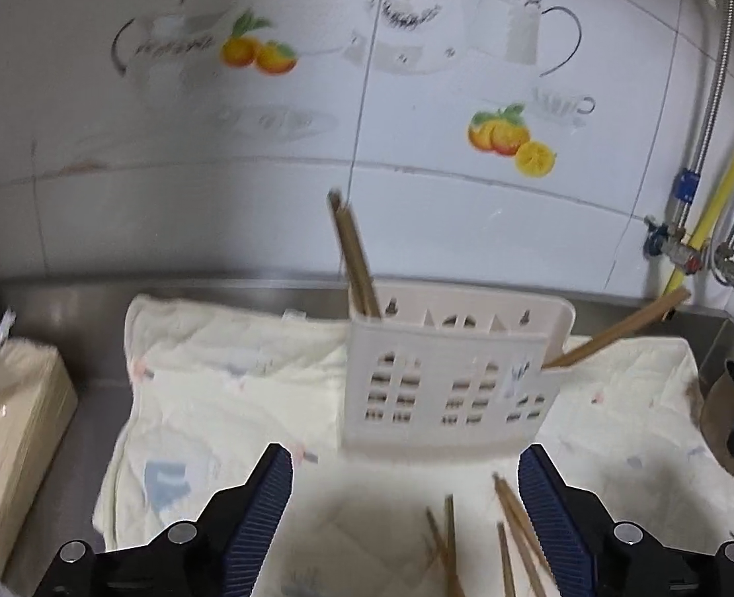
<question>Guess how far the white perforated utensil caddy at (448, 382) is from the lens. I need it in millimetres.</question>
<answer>296 mm.</answer>
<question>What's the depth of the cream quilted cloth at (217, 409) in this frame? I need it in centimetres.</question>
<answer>35 cm.</answer>
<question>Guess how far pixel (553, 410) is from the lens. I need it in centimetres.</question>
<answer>42 cm.</answer>
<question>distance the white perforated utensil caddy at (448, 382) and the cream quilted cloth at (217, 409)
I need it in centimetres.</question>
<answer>21 cm.</answer>
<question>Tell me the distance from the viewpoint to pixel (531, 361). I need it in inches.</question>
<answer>11 in.</answer>
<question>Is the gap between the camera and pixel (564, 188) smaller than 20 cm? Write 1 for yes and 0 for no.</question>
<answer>0</answer>
